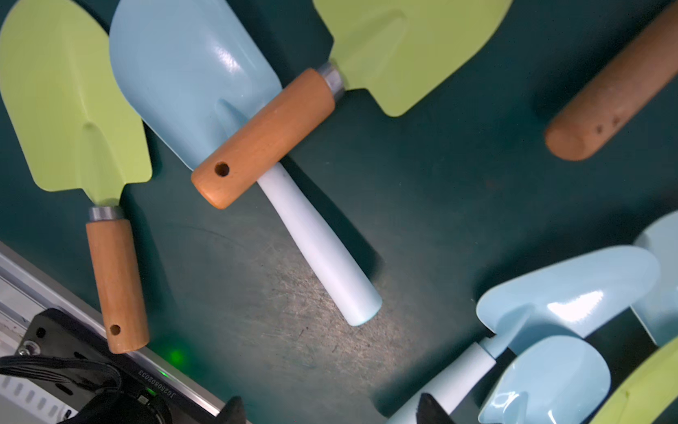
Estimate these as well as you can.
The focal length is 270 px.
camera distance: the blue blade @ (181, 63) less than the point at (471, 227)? yes
